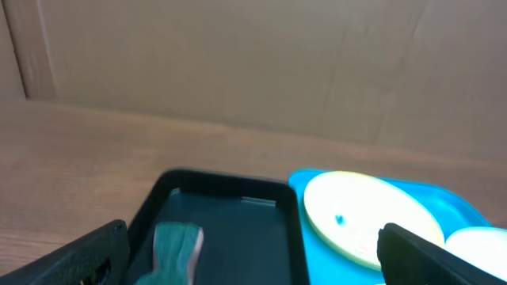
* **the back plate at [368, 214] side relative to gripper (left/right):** right
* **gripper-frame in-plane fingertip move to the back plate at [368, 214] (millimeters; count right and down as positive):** [172, 194]
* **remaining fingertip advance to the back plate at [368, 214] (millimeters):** 230
